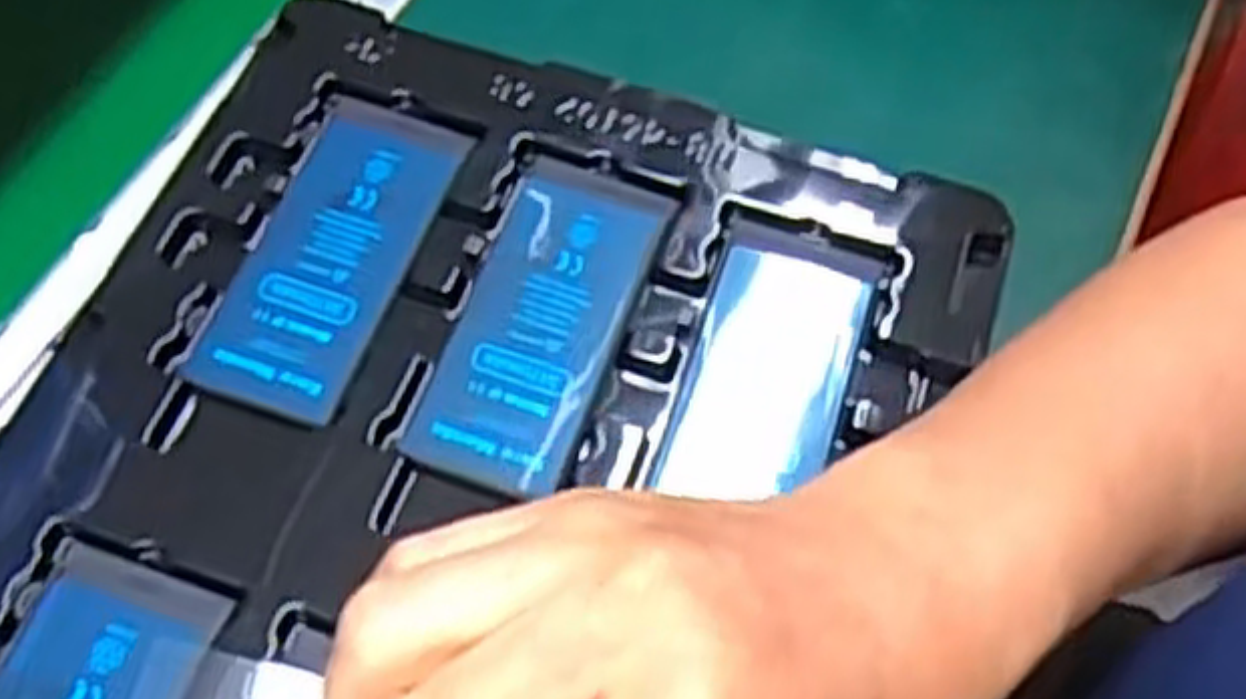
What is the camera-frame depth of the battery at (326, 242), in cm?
39.5
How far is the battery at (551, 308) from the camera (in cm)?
38.3
